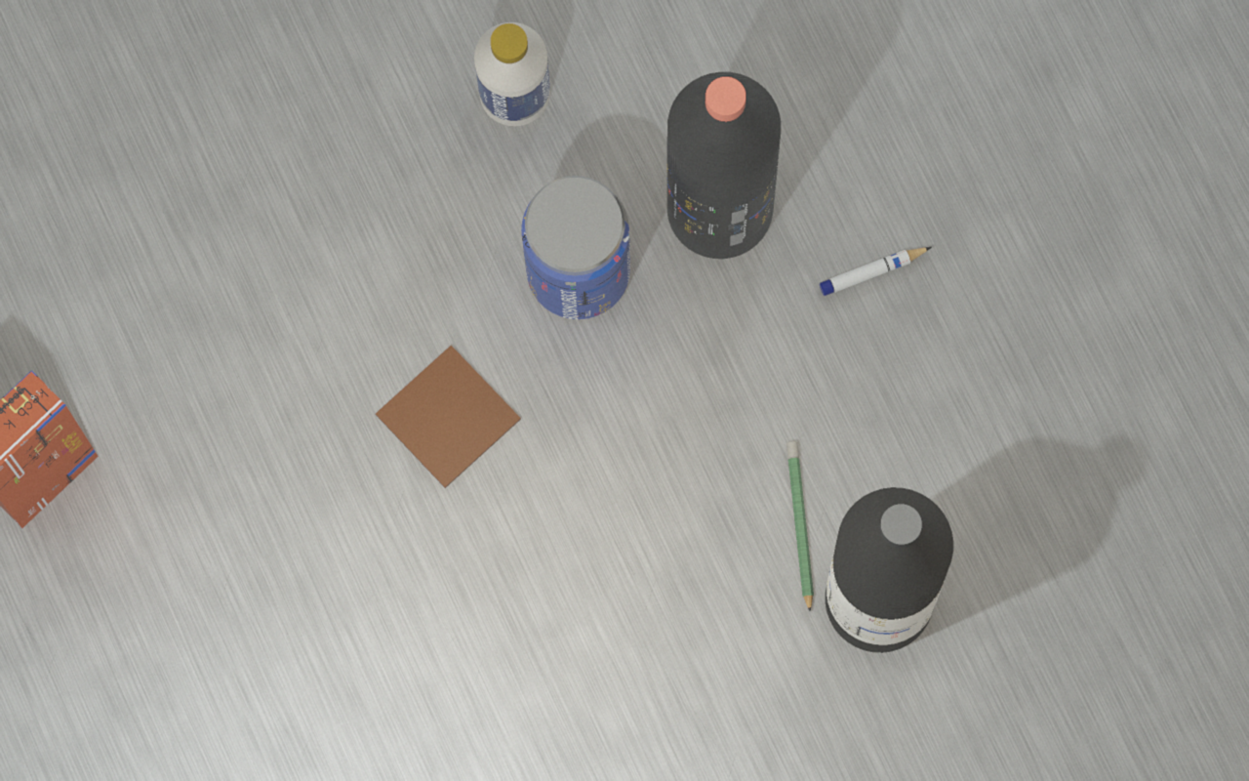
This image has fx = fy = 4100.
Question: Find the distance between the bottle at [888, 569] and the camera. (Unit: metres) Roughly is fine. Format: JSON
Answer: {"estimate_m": 3.0}

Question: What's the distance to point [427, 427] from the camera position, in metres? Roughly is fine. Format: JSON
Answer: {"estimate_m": 3.3}

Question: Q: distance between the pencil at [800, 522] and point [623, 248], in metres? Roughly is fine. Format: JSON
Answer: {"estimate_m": 0.3}

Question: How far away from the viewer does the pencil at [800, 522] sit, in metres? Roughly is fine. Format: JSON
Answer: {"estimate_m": 3.3}

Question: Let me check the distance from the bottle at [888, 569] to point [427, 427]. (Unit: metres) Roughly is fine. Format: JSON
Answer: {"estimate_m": 0.5}

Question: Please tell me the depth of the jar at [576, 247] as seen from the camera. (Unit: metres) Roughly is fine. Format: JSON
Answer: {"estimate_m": 3.2}

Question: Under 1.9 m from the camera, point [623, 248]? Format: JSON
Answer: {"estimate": false}

